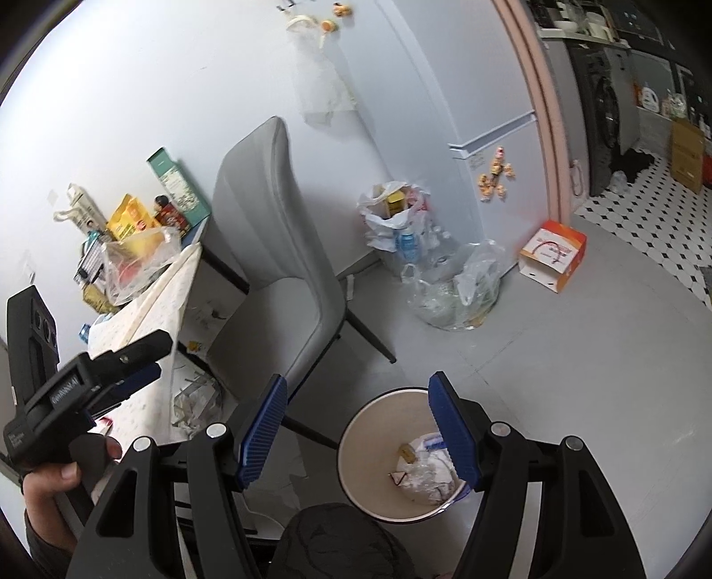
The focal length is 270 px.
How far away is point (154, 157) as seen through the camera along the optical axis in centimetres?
70.1

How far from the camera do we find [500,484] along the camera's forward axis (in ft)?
0.17

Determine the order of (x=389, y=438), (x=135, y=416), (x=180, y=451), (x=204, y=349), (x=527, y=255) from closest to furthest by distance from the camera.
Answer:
(x=180, y=451) < (x=135, y=416) < (x=389, y=438) < (x=527, y=255) < (x=204, y=349)

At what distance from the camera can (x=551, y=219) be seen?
925mm

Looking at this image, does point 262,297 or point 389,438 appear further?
point 262,297

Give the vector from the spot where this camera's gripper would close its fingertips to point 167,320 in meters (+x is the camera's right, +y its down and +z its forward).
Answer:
(-0.312, -0.012, 0.243)

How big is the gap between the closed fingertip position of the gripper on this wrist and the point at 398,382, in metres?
0.87

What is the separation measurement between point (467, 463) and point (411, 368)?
3.046ft

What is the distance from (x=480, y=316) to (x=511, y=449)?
0.94 metres

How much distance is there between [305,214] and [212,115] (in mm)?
726

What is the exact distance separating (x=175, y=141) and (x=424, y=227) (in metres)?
1.05

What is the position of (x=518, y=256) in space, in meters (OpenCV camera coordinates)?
(0.658, -0.197, 0.960)

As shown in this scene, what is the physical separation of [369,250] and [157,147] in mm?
1118

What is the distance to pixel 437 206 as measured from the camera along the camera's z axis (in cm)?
98.6

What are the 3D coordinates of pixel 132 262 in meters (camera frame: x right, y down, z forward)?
(-0.551, -0.106, 0.502)

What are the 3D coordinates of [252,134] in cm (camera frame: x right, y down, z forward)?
(-28.7, -47.5, 61.3)

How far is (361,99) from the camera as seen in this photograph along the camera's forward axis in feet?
2.69

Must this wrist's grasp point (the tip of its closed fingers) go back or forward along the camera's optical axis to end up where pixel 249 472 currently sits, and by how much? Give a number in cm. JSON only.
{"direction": "back", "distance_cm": 6.2}

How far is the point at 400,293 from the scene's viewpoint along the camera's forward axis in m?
1.22

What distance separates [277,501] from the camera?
817mm

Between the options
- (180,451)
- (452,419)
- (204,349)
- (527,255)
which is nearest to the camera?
(180,451)

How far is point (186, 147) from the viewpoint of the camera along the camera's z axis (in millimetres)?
787

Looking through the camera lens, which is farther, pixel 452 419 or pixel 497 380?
pixel 497 380

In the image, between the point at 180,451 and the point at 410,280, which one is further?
the point at 410,280

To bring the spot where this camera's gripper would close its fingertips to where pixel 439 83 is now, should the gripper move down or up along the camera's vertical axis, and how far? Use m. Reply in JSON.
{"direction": "up", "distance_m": 0.603}

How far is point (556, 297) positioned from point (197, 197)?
1.42m

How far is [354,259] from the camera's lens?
135.4cm
